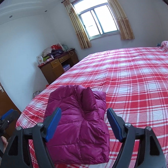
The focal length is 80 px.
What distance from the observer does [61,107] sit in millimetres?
277

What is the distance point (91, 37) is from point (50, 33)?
1.407m

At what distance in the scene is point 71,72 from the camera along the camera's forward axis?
0.820 meters

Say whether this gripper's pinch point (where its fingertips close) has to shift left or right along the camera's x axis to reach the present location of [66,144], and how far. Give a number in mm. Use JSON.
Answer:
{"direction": "left", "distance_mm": 42}

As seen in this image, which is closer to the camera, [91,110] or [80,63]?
[91,110]

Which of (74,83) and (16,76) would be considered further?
(16,76)

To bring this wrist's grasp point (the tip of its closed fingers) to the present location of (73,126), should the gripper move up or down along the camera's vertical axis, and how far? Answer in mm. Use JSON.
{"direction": "down", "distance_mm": 71}

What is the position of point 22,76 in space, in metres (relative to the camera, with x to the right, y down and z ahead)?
(-1.548, -0.218, 1.546)

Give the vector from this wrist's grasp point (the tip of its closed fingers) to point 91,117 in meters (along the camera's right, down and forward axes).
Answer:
(0.021, 0.051, 0.083)

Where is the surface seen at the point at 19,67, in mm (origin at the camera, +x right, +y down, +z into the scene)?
(-1617, -435, 1460)

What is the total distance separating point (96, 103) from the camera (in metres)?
0.254

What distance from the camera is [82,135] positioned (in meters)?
0.164

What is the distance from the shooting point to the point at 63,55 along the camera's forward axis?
2055mm

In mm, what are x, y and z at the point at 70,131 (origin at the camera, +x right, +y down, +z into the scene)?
(-36, 124, 177)

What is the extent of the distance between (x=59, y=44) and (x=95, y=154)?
2711mm

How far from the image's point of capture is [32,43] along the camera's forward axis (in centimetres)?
169.1

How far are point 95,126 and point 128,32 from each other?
6.649ft

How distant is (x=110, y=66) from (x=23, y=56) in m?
2.107

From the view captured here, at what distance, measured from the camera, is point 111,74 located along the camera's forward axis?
0.479 metres

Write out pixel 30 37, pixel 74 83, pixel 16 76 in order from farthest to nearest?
1. pixel 30 37
2. pixel 16 76
3. pixel 74 83

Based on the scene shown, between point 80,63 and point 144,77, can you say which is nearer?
point 144,77

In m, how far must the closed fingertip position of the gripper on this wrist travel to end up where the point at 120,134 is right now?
0.075

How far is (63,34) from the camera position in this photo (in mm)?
2266

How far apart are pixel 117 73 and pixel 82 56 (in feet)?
7.137

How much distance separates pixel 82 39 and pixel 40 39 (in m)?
1.305

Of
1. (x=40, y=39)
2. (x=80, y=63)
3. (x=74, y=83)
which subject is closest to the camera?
(x=74, y=83)

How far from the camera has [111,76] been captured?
0.470 metres
